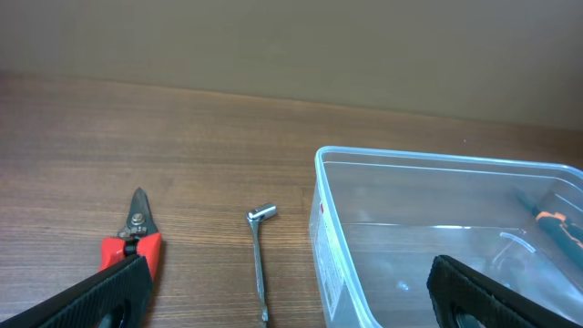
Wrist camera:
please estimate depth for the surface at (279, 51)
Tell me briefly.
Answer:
The camera is 22.1 in from the surface at (279, 51).
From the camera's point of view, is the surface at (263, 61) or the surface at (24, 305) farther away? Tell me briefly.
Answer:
It's the surface at (263, 61).
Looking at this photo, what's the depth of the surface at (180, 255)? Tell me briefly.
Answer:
11.0 in, roughly.
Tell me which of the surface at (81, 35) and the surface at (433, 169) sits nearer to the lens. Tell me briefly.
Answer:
Closer: the surface at (433, 169)
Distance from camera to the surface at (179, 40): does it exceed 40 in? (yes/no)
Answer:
No
